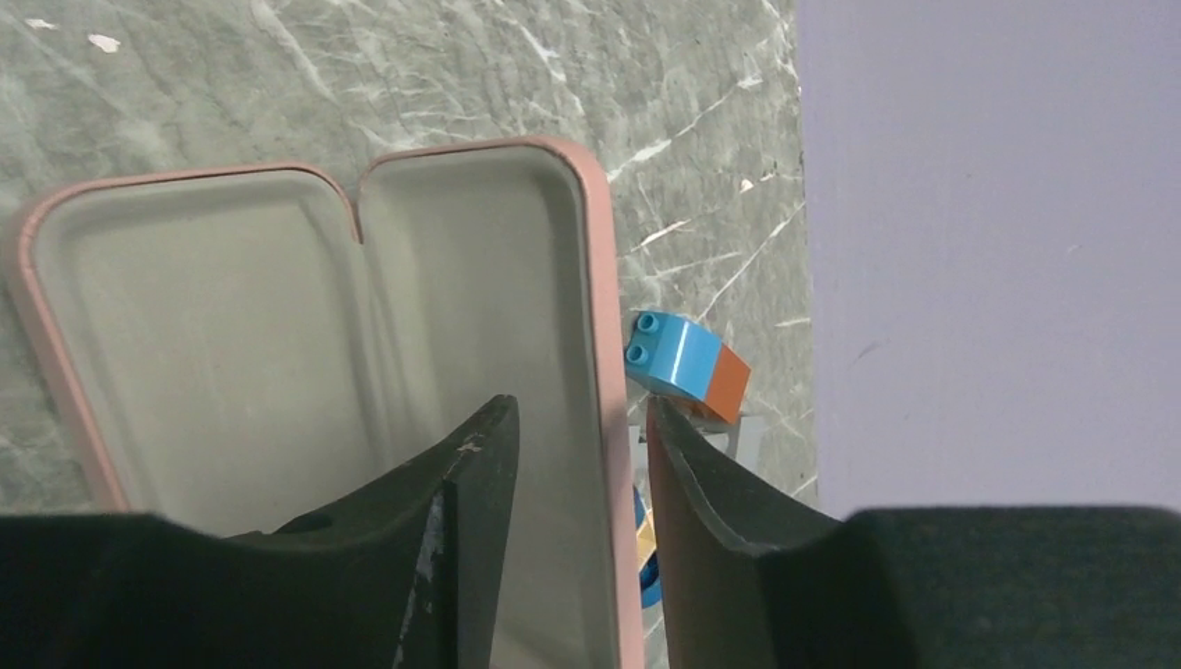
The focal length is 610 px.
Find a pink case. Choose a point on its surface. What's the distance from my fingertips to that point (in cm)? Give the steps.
Where the fingertips would meet: pixel (578, 407), depth ~ 14.9 cm
Pink case: pixel (276, 333), depth ~ 16.3 cm
Ahead = object depth - fingertip depth = 16.3 - 14.9 = 1.4 cm
Right of the fingertips ~ -8.2 cm
Down from the fingertips ~ -1.8 cm
Total distance = sqrt(ahead**2 + right**2 + down**2) = sqrt(1.4**2 + (-8.2)**2 + (-1.8)**2) = 8.5 cm
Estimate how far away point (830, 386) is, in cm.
49.4
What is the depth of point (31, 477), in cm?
12.7
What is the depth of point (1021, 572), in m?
0.031
